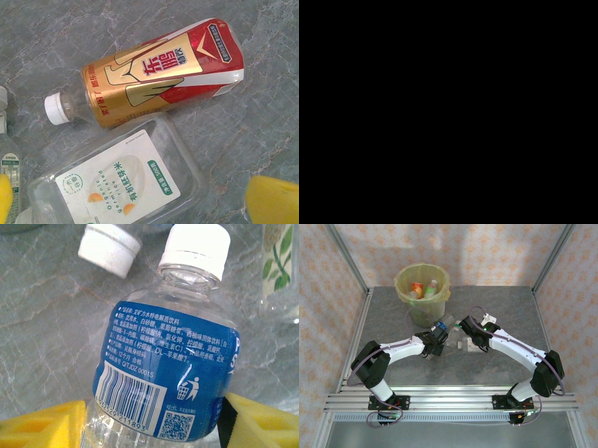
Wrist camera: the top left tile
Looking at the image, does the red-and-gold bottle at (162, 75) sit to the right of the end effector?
Yes
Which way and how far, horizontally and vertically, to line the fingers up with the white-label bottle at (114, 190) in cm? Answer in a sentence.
1.2 centimetres left and 8.0 centimetres down should do it.
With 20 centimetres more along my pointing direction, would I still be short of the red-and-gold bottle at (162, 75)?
No
